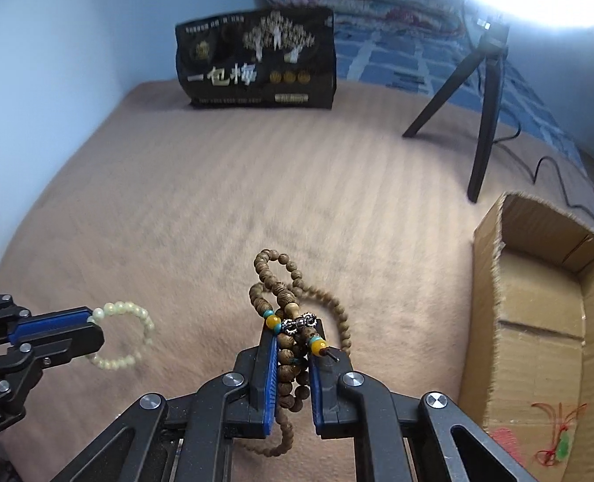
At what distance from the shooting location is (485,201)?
0.25 metres

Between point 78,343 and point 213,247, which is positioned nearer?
point 78,343

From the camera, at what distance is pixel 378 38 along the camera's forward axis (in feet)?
2.09

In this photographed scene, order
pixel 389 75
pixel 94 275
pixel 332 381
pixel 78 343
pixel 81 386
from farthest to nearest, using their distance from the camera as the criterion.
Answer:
pixel 389 75, pixel 94 275, pixel 81 386, pixel 78 343, pixel 332 381

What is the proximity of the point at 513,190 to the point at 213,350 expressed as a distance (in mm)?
368

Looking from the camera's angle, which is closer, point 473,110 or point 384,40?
point 473,110

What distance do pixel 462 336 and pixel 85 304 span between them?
34.8cm

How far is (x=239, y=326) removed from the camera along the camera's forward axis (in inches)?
7.60

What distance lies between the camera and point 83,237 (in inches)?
10.18

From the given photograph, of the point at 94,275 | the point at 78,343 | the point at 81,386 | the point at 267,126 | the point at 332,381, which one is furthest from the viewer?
the point at 267,126

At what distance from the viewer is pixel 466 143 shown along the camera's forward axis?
0.998 ft

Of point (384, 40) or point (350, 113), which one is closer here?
point (350, 113)

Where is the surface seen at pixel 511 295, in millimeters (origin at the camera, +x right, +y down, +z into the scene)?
(186, 43, 177)

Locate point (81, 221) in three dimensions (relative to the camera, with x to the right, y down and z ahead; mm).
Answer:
(-284, -31, 275)

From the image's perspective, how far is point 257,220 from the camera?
0.25 metres

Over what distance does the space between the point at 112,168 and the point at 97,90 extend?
0.26 m

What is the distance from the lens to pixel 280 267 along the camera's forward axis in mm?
218

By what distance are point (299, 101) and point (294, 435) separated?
0.39 meters

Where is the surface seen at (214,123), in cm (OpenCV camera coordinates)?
(-11.8, -17.3, 35.5)

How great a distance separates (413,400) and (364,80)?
52.2 centimetres

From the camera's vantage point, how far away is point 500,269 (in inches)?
7.54

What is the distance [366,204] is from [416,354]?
0.14m

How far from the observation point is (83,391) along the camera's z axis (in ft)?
0.53
